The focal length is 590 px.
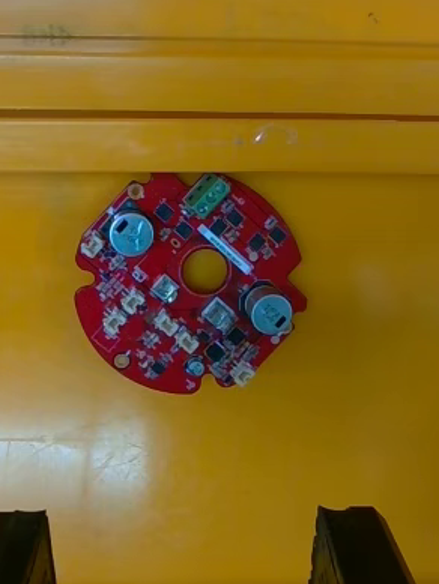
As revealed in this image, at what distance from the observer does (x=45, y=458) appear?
10.98 inches

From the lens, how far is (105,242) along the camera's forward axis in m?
0.226

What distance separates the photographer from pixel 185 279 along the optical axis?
0.244 metres

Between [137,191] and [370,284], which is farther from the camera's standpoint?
[370,284]

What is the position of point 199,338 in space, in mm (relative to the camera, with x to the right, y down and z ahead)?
(-8, 19, 245)

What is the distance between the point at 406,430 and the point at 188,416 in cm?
10.3

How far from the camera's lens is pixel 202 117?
163 millimetres

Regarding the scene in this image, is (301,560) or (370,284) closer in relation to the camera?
(370,284)

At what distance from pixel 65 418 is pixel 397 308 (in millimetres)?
156

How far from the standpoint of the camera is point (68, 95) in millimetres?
156

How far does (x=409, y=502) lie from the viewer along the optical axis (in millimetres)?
306

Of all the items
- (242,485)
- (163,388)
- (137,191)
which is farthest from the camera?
(242,485)

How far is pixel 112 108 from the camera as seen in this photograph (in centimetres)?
15.9

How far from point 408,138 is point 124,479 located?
204 millimetres

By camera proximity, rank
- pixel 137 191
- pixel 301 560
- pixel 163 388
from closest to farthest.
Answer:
pixel 137 191, pixel 163 388, pixel 301 560

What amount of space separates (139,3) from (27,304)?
12.8 centimetres

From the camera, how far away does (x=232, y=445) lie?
283mm

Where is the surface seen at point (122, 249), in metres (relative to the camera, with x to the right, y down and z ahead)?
(-0.036, -0.016, 0.215)

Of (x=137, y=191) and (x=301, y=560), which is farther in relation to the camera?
(x=301, y=560)

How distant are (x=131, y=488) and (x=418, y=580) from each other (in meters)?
0.164

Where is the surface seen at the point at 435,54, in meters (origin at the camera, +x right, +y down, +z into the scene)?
(0.080, -0.088, 0.216)

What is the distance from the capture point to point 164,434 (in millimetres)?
278

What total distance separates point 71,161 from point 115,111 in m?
0.019
